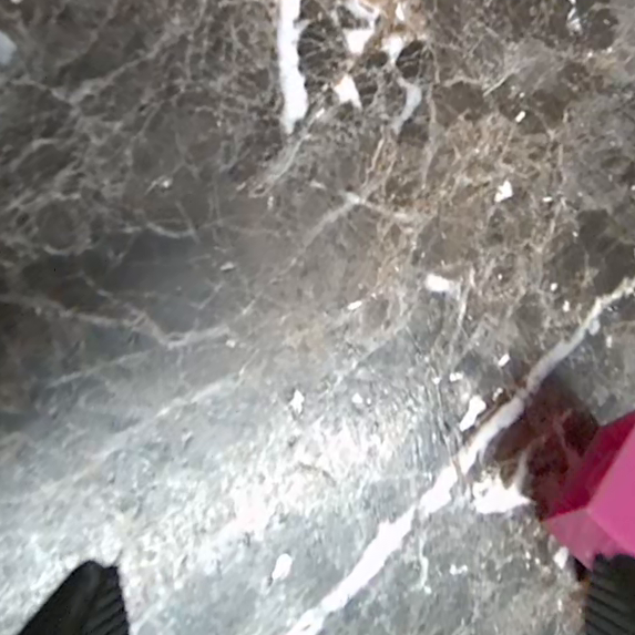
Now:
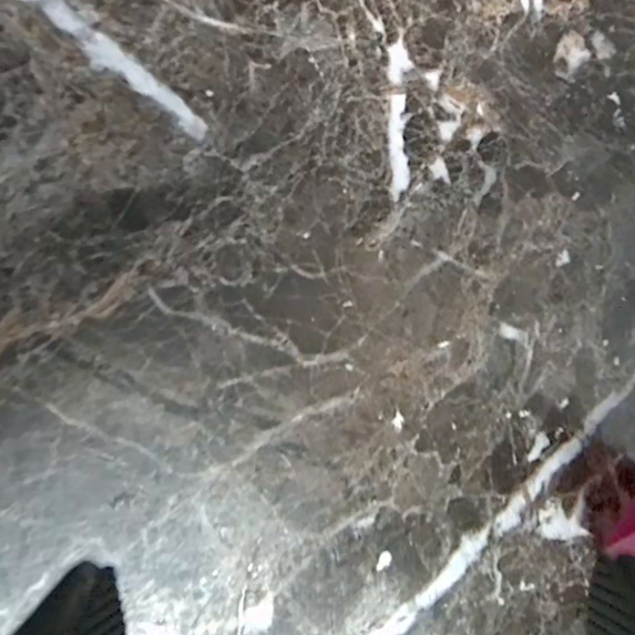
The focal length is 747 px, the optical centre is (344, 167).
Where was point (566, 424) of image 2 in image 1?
[506, 384]
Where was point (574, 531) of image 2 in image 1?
[514, 501]
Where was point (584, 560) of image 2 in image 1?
[526, 530]
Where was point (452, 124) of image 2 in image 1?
[363, 33]
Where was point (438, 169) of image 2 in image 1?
[345, 90]
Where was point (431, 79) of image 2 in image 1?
out of view
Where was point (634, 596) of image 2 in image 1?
on the gripper
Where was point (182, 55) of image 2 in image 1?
out of view
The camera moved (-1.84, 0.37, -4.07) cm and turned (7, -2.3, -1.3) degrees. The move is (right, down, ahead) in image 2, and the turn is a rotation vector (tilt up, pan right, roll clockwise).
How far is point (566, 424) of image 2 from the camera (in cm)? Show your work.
Same point in image 1: (506, 384)
Lens distortion: small, but non-square pixels can throw off triangulation
Estimated depth ≈ 22.0 cm
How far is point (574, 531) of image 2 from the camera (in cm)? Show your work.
Same point in image 1: (514, 501)
Lens distortion: small, but non-square pixels can throw off triangulation
Estimated depth ≈ 21.9 cm
